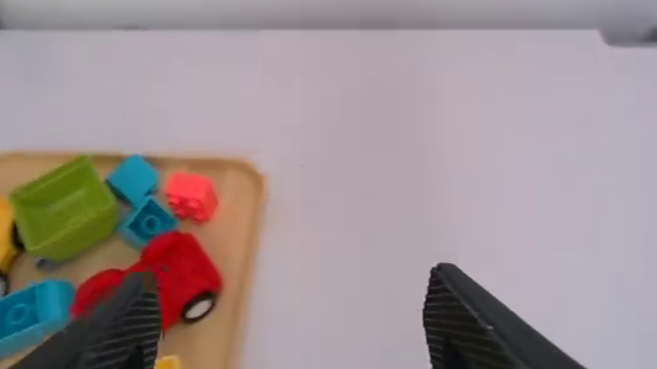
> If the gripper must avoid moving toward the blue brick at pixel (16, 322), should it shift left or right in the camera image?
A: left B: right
B: right
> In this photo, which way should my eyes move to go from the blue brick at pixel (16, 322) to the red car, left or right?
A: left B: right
B: right
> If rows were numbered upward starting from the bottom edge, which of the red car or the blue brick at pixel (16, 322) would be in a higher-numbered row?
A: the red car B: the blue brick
A: the red car
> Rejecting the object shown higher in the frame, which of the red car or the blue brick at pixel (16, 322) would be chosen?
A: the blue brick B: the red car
A: the blue brick
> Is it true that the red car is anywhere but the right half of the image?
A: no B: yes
B: yes
